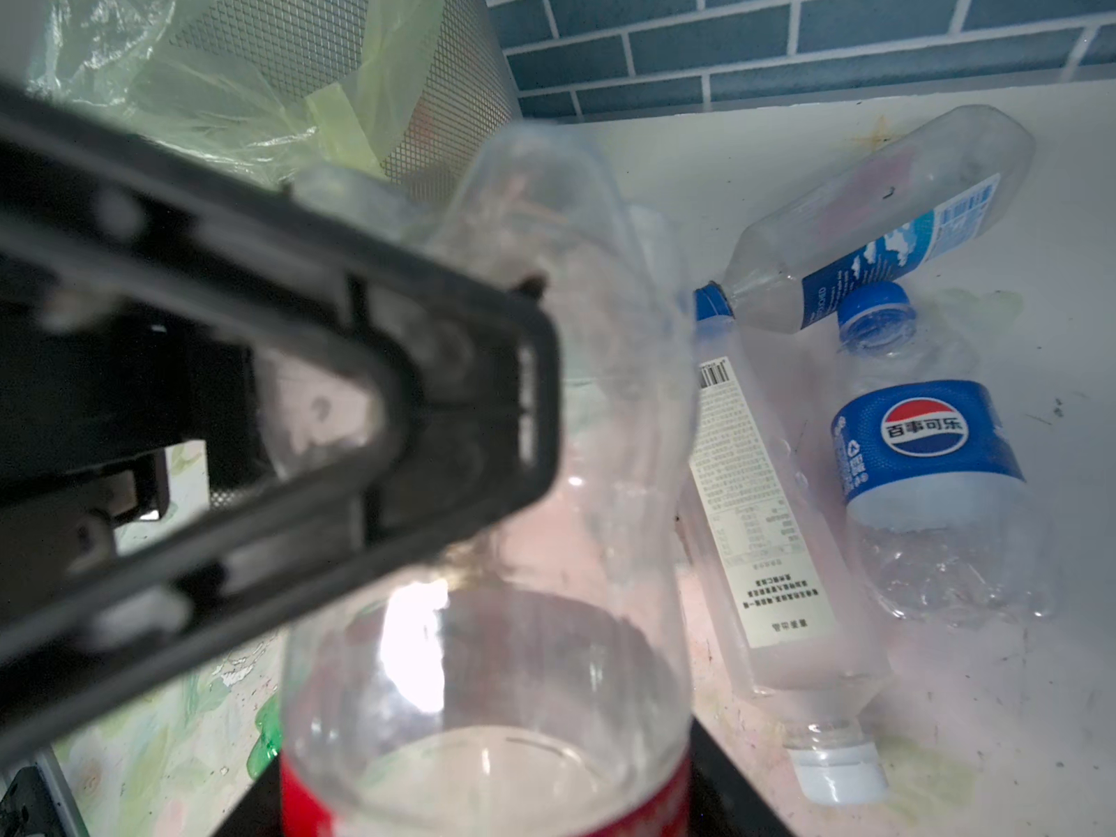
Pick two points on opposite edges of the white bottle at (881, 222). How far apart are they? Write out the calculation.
Actual size ≈ 6.0 cm
Endpoints: (851, 168), (909, 271)
Size in pixels = √((909 − 851)² + (271 − 168)²) = 118 px
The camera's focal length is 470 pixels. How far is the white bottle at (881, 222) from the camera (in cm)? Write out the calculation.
Depth = focal length × actual size ÷ size in pixels = 470 × 6.0 ÷ 118 = 23.9 cm
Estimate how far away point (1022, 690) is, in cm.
19.5
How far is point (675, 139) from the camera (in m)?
0.39
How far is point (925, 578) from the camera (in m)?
0.18
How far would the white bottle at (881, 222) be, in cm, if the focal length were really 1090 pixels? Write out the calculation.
Depth = focal length × actual size ÷ size in pixels = 1090 × 6.0 ÷ 118 = 55.4 cm
